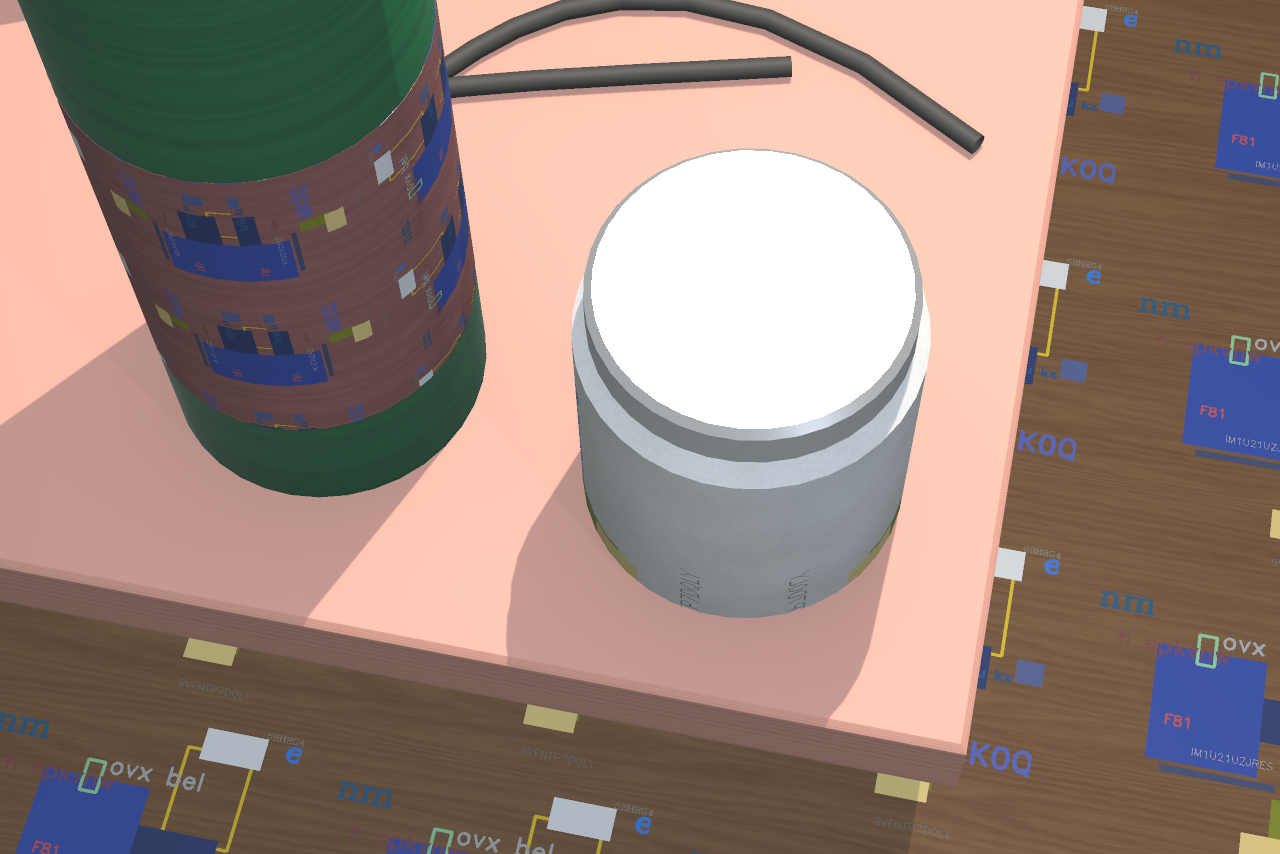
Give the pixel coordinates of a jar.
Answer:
(748, 380)

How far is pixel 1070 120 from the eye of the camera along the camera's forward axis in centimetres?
153.0

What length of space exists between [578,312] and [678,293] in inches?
1.22

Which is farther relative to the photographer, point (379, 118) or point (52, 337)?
point (52, 337)

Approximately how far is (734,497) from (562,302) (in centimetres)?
13.5

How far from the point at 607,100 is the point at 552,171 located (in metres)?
0.030

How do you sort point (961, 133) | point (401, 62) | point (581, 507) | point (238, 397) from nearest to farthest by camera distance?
point (401, 62)
point (238, 397)
point (581, 507)
point (961, 133)

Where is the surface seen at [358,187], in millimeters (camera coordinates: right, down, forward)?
(-63, -53, 523)

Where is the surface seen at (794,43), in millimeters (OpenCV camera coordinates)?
(47, -116, 708)

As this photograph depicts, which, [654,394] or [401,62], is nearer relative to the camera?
[401,62]

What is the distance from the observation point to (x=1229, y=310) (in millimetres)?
1462

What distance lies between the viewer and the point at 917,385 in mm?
560

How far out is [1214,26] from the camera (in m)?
1.563

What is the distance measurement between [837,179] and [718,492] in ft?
0.266

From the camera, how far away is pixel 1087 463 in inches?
55.70

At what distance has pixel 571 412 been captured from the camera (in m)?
0.654

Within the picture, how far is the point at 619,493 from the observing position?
1.917 ft

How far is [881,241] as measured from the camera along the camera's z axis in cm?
55.6
